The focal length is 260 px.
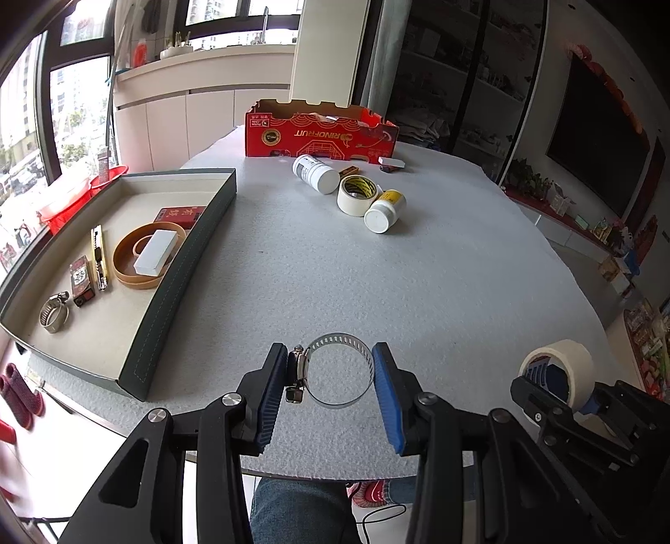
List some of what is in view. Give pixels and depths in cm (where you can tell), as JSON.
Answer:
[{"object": "brown tape ring", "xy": [126, 268]}, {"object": "metal hose clamp", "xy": [344, 338], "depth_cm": 12.6}, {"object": "tape roll", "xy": [356, 195]}, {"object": "utility knife", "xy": [99, 257]}, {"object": "white block", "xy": [155, 253], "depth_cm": 17.9}, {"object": "red carton", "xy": [320, 136], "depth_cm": 41.9}]

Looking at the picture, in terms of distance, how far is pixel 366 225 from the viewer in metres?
0.294

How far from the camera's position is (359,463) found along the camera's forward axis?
127mm

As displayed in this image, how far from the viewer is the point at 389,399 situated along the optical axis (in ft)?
0.270

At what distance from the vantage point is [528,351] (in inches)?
7.92

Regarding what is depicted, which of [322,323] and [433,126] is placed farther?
[433,126]

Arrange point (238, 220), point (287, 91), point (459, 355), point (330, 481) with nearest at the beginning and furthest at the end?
point (330, 481) < point (459, 355) < point (238, 220) < point (287, 91)

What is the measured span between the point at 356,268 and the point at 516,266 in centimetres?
25.5

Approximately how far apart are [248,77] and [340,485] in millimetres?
1460

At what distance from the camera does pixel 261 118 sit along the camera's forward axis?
1.223ft

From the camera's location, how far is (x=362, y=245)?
0.274m

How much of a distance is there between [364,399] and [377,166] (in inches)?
17.61

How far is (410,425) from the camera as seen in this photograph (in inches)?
2.69

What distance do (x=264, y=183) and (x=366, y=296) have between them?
0.792 ft

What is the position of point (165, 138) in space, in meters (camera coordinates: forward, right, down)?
(1.068, -0.932, -0.840)

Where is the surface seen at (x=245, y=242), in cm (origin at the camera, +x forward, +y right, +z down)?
(25.2, -8.5, -4.5)

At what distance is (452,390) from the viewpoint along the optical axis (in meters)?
0.168

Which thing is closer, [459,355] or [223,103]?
[459,355]
